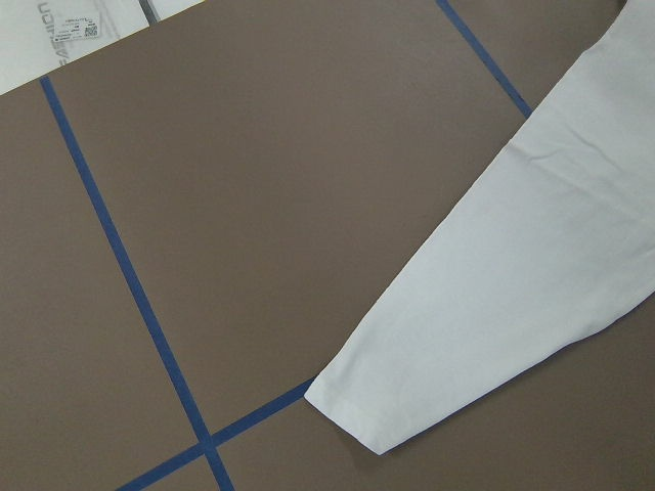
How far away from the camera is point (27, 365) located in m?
0.405

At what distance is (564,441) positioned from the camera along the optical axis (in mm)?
381

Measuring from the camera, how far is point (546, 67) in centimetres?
47.5

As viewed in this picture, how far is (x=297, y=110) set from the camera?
467 millimetres

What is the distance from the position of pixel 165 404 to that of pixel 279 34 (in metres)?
0.374

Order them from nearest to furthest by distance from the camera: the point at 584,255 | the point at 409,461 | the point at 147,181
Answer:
the point at 409,461
the point at 584,255
the point at 147,181

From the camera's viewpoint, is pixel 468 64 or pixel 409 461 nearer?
pixel 409 461

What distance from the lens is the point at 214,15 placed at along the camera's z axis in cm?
49.9

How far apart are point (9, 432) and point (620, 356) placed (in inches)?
20.15

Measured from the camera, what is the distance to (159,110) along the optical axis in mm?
470

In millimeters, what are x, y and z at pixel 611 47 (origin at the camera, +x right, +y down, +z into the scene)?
(287, -204, 480)

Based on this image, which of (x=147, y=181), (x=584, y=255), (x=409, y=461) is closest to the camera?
(x=409, y=461)

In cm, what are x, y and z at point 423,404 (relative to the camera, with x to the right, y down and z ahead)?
(7.7, 12.7, 38.7)

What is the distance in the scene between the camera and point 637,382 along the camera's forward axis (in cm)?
39.2

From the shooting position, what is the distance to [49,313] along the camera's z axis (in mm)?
416

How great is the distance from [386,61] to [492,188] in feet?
0.550

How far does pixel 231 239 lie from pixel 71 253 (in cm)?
14.6

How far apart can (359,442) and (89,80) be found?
433 millimetres

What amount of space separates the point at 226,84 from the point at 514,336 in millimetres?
359

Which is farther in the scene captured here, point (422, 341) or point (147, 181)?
point (147, 181)

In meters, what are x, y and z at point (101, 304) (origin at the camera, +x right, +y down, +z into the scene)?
(-0.199, 0.049, 0.418)

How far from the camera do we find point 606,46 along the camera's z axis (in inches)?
18.91

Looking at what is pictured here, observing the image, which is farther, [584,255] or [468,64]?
[468,64]
